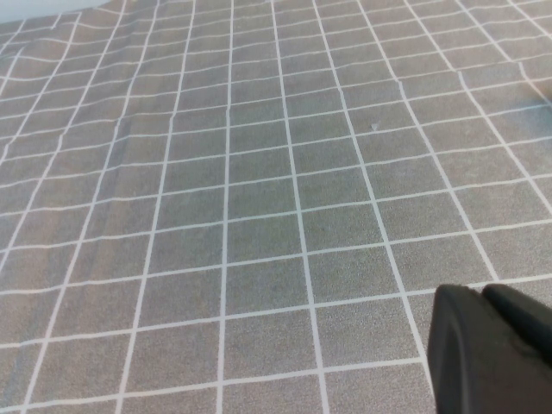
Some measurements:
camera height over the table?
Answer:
22.1cm
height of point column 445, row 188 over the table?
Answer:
0.0cm
